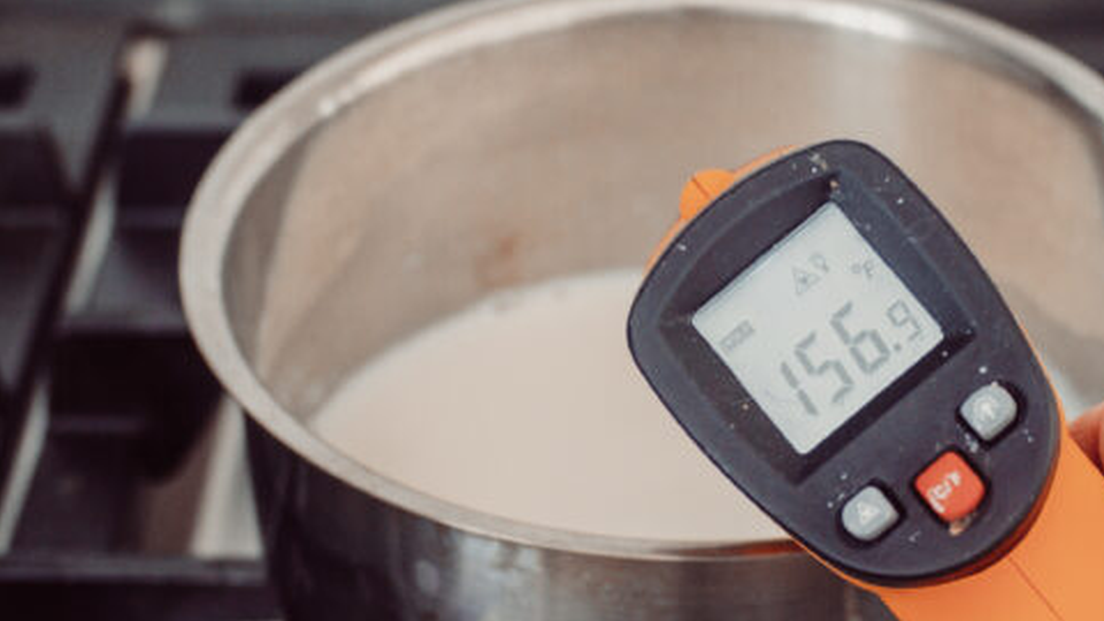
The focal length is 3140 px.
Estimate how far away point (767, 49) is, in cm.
52.6
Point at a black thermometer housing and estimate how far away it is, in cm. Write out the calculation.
Location: (849, 357)
Edge pixels: (714, 201), (1001, 550)
Apparent size = √((1001 − 714)² + (550 − 201)²) = 452 px
Physical size ≈ 6.0 cm
Distance = focal length × physical size / apparent size = 3140 × 6.0 / 452 = 41.7 cm
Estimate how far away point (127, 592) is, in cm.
50.2
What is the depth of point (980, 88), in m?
0.514
